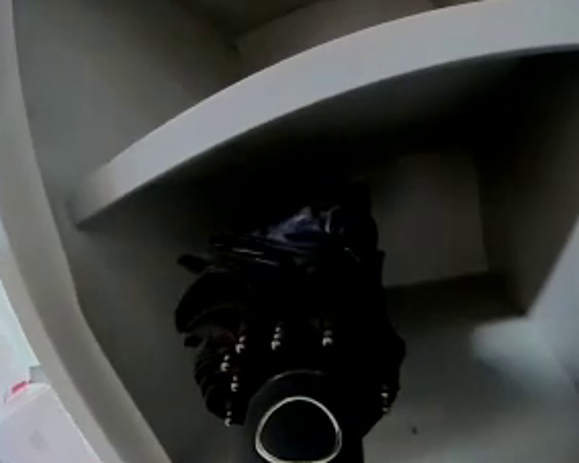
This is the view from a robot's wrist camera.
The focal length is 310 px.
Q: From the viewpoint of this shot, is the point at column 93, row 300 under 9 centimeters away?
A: No.
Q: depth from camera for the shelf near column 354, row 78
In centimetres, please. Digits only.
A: 11.2
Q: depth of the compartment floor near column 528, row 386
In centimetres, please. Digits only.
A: 17.0
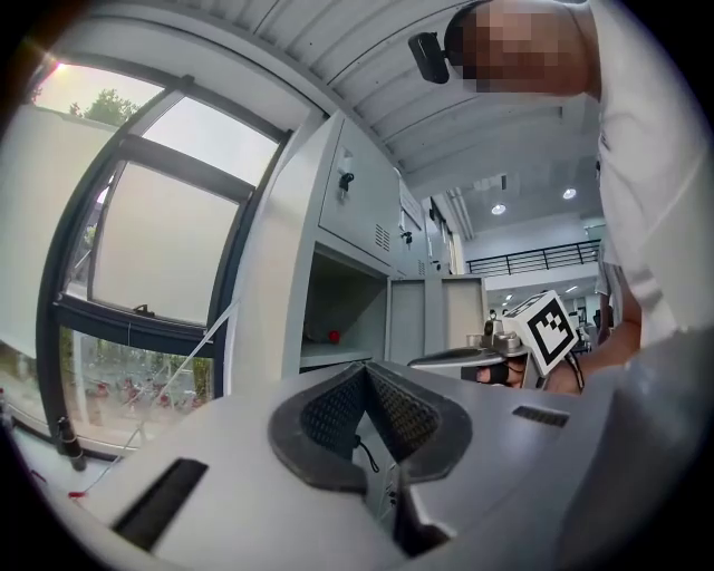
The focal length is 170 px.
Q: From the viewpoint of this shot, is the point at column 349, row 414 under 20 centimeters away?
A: Yes.
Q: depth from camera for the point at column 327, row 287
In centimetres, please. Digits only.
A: 68.6
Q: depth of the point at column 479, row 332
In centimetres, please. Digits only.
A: 36.8
